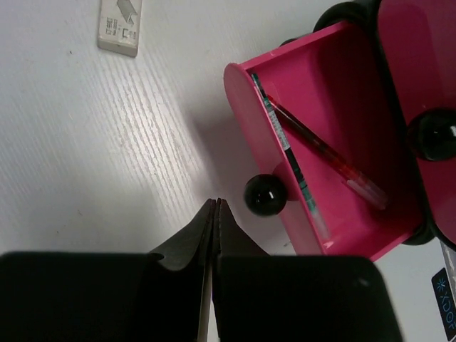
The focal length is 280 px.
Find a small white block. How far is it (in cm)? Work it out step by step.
Pixel: (119, 14)
Edges: (99, 25), (139, 28)
Size in the image = √((139 − 99)² + (28 − 25)²) = 40 px
Real size ≈ 3.0 cm
Distance = focal length × real size / size in the image = 280 × 3.0 / 40 = 21.0 cm
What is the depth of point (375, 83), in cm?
21.1
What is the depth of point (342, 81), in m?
0.22
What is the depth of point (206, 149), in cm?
26.6
